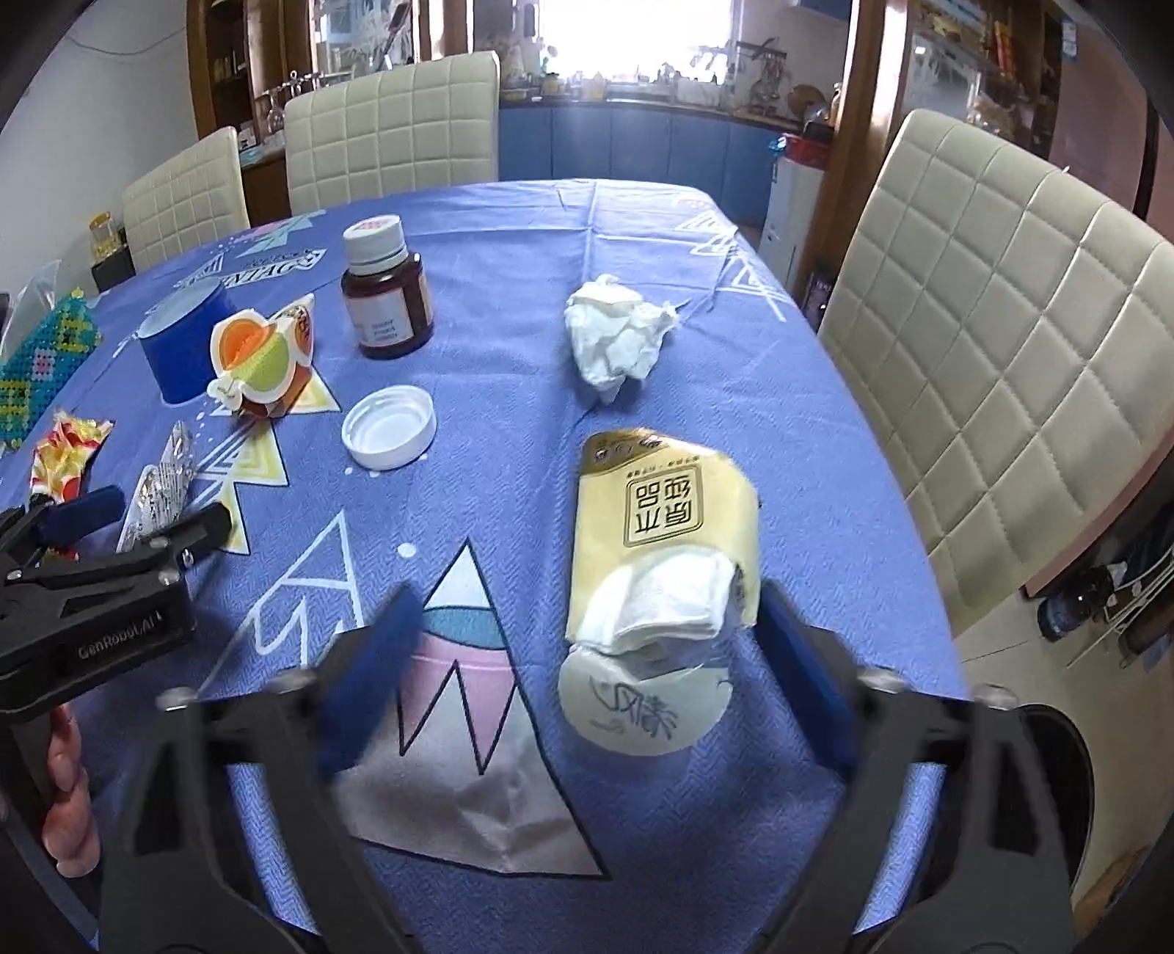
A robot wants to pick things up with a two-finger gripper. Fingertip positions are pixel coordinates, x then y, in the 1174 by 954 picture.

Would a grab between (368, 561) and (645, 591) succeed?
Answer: No

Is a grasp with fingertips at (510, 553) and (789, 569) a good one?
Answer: Yes

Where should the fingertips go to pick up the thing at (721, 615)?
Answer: [[533, 575], [765, 589]]

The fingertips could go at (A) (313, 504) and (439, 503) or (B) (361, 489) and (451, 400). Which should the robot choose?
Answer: B

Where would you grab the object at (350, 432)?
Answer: [[327, 462], [458, 405]]

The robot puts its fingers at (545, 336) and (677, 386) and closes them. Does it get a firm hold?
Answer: Yes

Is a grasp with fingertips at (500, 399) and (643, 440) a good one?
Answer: No

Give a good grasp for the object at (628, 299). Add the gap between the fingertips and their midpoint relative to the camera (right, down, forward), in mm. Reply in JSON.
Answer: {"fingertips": [[541, 347], [682, 376]], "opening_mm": 66, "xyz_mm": [11, -50, 201]}

